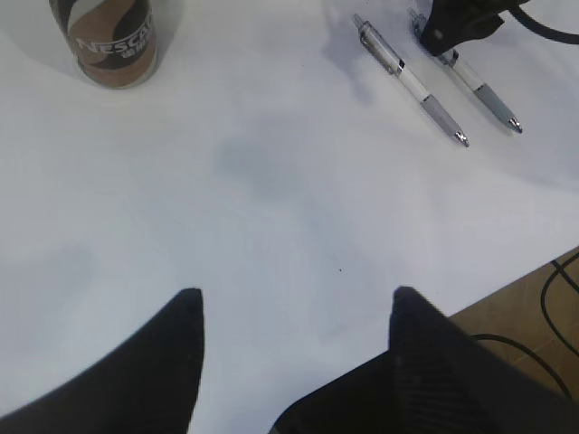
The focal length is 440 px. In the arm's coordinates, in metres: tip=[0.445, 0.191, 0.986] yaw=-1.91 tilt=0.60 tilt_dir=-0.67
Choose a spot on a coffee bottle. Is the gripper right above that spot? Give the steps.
Coffee bottle: at (112, 41)
Spot straight below the gripper: (230, 302)
Error right in the picture ≈ -0.081 m
Error up in the picture ≈ 0.156 m
Picture right, in the arm's axes = (cos(yaw), sin(yaw)) = (cos(-1.91), sin(-1.91)) = (-0.333, -0.943)
Picture up, in the arm's axes = (-sin(yaw), cos(yaw)) = (0.943, -0.333)
Move = error right * picture right + error up * picture up = -0.081 * (-0.333, -0.943) + 0.156 * (0.943, -0.333) = (0.174, 0.024) m
Goal = tip + move = (0.445, 0.191) + (0.174, 0.024) = (0.619, 0.215) m
Length of the move = sqrt(0.174^2 + 0.024^2) = 0.176 m
Lined up (within 0.02 m)? 0.176 >= 0.02, so no
